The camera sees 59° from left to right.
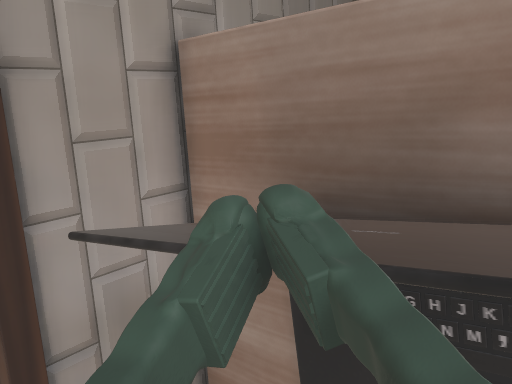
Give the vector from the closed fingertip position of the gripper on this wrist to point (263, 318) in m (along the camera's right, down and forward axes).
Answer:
(0.006, 0.138, 0.395)

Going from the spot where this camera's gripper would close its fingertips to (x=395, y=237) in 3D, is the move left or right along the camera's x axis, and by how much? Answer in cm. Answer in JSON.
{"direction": "right", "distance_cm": 7.2}

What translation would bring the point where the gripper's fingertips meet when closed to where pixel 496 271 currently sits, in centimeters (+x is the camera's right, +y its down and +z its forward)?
(7.0, 1.3, 0.1)

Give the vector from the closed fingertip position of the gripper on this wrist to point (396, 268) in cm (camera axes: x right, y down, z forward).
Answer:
(4.3, 1.4, 1.2)

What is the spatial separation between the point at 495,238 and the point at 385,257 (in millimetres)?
99

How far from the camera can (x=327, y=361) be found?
45.7 centimetres

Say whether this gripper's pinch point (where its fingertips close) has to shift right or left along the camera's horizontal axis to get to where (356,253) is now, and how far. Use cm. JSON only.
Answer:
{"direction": "right", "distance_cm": 2.0}

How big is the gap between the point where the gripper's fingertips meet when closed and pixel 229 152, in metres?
0.387

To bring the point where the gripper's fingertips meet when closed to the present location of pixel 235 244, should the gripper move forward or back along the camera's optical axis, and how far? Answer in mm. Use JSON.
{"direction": "back", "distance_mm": 20}

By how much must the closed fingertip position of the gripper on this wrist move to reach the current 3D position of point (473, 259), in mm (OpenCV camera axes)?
(75, 13, 25)

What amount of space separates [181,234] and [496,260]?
171 millimetres

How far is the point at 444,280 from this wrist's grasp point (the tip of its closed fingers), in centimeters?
5.6

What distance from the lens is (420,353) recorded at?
0.235 ft

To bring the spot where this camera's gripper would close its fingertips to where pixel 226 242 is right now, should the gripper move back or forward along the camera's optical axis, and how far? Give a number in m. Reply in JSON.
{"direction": "back", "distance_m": 0.022}

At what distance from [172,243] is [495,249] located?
0.482ft

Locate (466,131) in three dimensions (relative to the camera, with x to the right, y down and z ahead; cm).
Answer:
(16.2, -4.6, 34.6)

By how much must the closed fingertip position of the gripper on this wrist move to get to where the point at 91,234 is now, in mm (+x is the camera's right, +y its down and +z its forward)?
(-105, 15, 144)

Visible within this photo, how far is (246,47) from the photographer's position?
472 mm

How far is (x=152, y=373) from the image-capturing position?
0.089m

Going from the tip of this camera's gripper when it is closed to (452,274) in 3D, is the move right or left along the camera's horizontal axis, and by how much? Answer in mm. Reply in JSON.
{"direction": "right", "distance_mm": 56}
